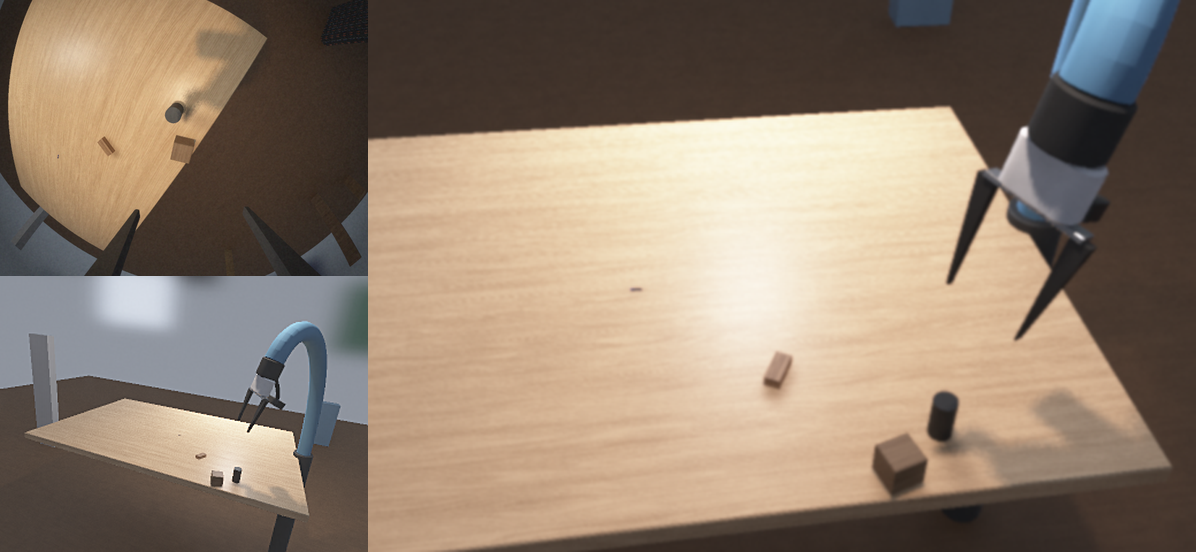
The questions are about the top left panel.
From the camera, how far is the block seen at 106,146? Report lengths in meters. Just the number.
0.353
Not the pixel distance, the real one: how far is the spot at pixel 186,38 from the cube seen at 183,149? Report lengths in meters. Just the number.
0.233
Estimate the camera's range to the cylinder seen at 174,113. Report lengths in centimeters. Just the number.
26.8
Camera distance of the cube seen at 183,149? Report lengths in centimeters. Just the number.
30.8
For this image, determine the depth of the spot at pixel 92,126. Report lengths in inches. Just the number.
13.8
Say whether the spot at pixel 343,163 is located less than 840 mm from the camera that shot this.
No
